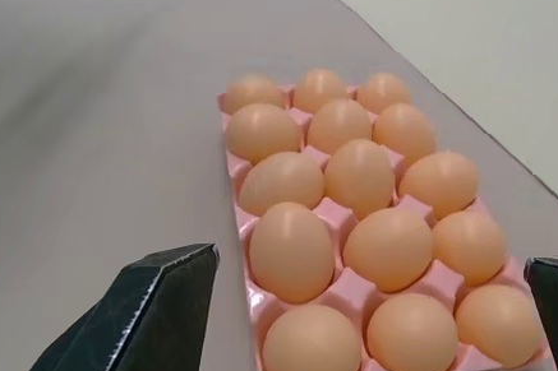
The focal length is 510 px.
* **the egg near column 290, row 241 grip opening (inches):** 1.7
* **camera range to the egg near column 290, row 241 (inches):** 9.0
